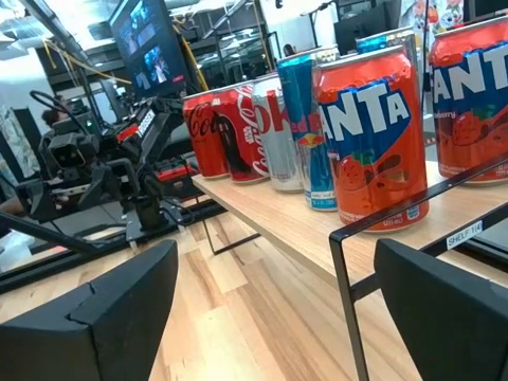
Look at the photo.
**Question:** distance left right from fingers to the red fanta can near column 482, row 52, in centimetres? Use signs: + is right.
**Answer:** +15.3

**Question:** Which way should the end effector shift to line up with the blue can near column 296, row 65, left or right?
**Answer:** right

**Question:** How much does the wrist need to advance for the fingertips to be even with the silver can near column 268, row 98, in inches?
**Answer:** 9.9

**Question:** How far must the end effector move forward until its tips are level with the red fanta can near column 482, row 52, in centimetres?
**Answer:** 16.2

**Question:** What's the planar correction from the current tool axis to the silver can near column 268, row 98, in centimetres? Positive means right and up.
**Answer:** +0.9, +2.3

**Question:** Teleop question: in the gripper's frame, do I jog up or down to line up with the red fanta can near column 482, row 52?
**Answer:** up

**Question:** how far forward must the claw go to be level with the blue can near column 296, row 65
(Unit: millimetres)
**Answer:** 196

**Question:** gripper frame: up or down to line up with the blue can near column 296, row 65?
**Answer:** up

